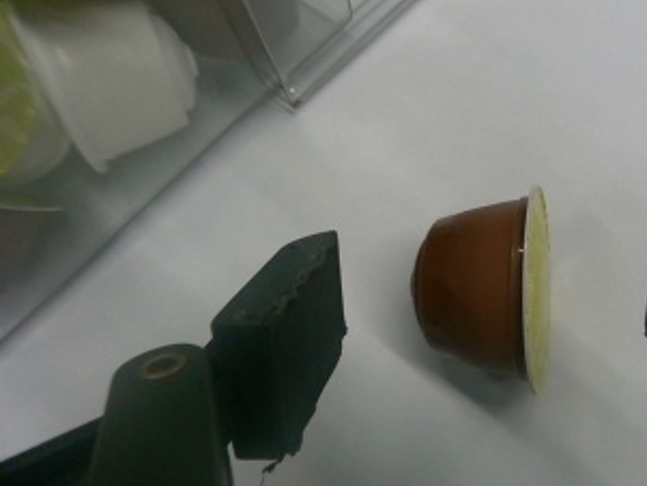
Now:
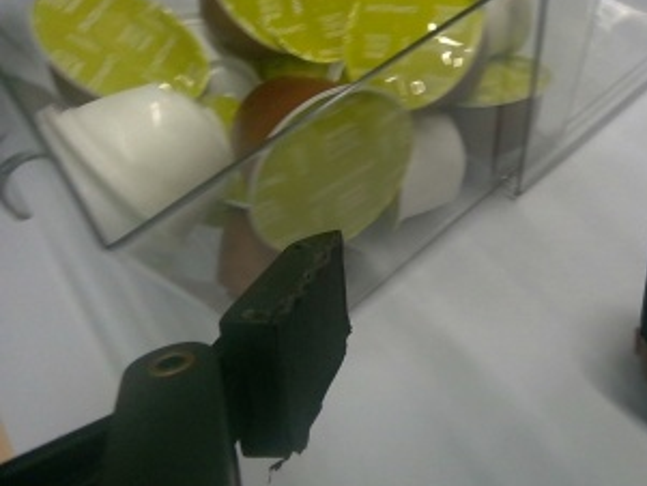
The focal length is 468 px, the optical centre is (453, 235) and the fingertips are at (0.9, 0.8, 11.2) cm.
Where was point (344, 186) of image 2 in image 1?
out of view
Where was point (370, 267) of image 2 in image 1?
[100, 219]
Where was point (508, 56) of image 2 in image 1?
out of view
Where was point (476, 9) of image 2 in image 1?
out of view
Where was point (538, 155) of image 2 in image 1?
[325, 50]
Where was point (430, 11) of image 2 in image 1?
out of view
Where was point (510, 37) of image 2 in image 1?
out of view
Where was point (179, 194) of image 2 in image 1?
out of view
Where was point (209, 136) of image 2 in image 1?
out of view
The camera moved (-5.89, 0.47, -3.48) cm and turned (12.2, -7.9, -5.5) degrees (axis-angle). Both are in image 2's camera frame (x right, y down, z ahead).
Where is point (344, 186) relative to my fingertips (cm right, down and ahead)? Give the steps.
Same point in image 1: out of view, so can't triangulate
Depth ~ 13.2 cm
Right of the camera = (x - centre x) * depth / focal length = (344 - 453) * 13.2 / 468 = -3.1 cm
Down from the camera = (y - centre y) * depth / focal length = (186 - 235) * 13.2 / 468 = -1.4 cm
Offset = (right, down, depth) - fingertips = (-3.1, -1.4, 13.2) - (0.9, 0.8, 11.2) = (-4.0, -2.2, 2.0) cm
Would the fingertips close on that exact spot? no
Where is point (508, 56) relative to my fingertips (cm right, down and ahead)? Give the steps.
Same point in image 1: out of view, so can't triangulate
Depth ~ 15.0 cm
Right of the camera = (x - centre x) * depth / focal length = (508 - 453) * 15.0 / 468 = 1.8 cm
Down from the camera = (y - centre y) * depth / focal length = (56 - 235) * 15.0 / 468 = -5.7 cm
Offset = (right, down, depth) - fingertips = (1.8, -5.7, 15.0) - (0.9, 0.8, 11.2) = (0.9, -6.5, 3.8) cm
Would the fingertips close on that exact spot? no
